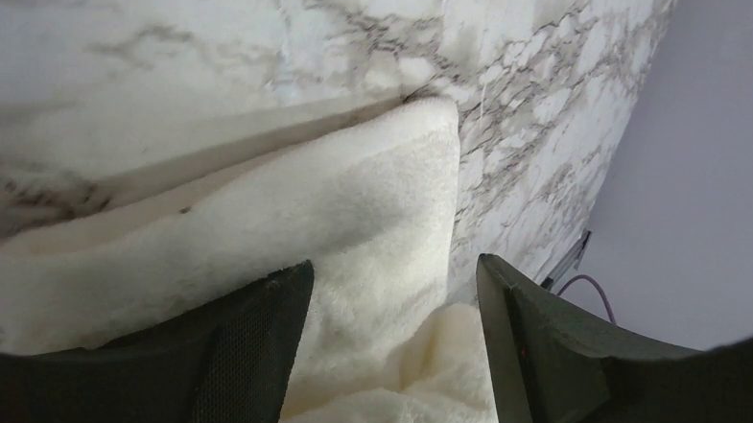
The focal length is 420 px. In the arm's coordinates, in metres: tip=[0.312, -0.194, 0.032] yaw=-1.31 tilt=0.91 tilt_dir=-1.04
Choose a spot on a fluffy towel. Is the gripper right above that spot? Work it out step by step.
Fluffy towel: at (340, 201)
Where the gripper would land: (361, 246)
Error right in the picture ≈ -0.008 m
Error up in the picture ≈ 0.026 m
Picture right, in the arm's axes = (cos(yaw), sin(yaw)) = (cos(-1.31), sin(-1.31)) = (0.258, -0.966)
Picture up, in the arm's axes = (-sin(yaw), cos(yaw)) = (0.966, 0.258)
Move = error right * picture right + error up * picture up = -0.008 * (0.258, -0.966) + 0.026 * (0.966, 0.258) = (0.023, 0.014) m
Target = tip + move = (0.312, -0.194) + (0.023, 0.014) = (0.335, -0.180) m
Length of the move = sqrt(0.023^2 + 0.014^2) = 0.027 m
Lined up (within 0.02 m)? 0.027 >= 0.02, so no
